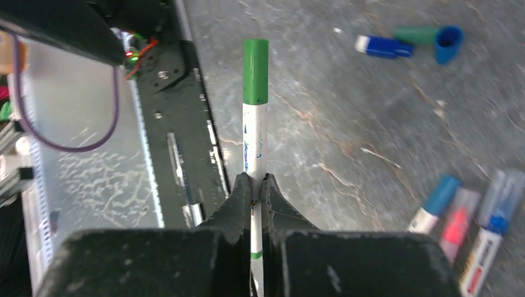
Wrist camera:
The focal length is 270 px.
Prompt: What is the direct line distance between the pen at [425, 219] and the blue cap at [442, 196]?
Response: Best guess: 0.020m.

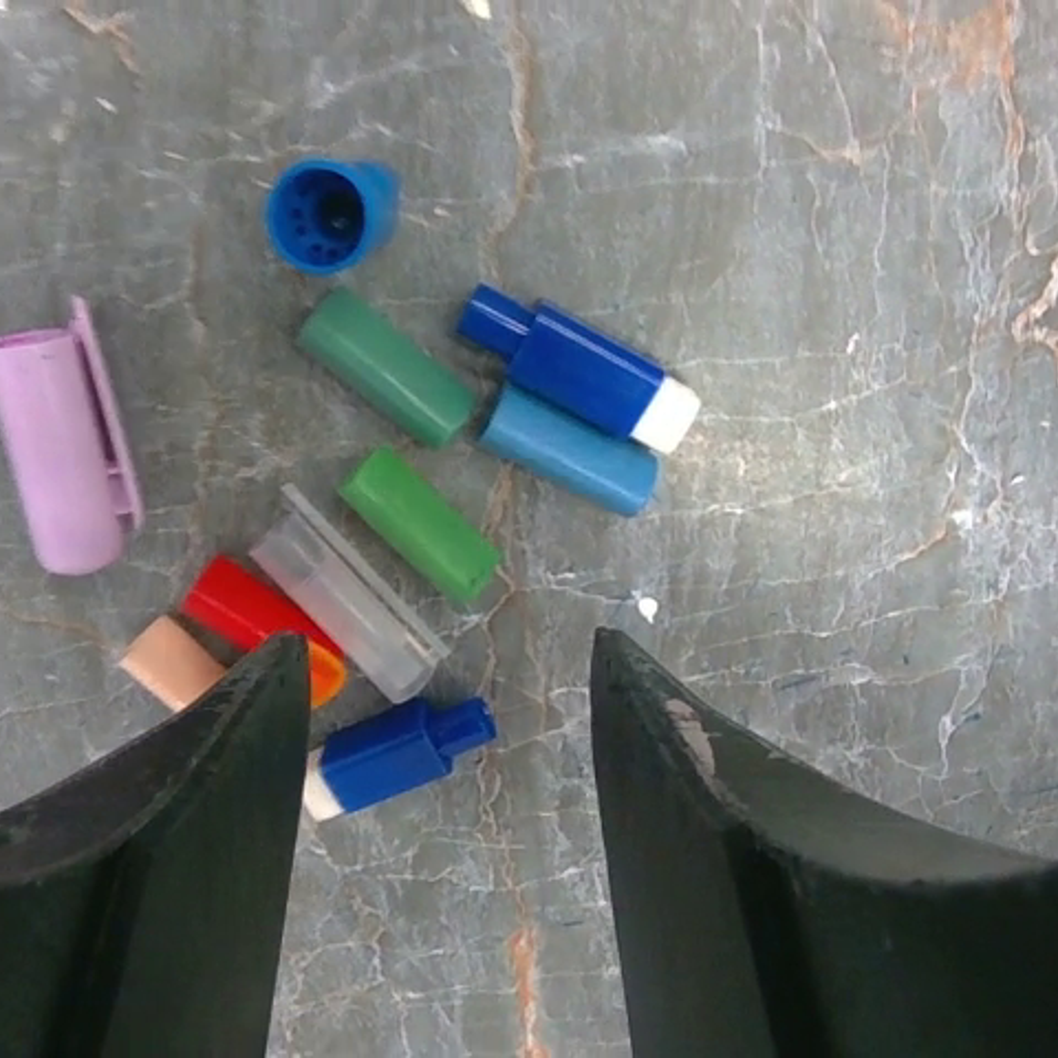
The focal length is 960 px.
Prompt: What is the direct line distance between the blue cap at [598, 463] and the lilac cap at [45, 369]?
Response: Best guess: 0.090m.

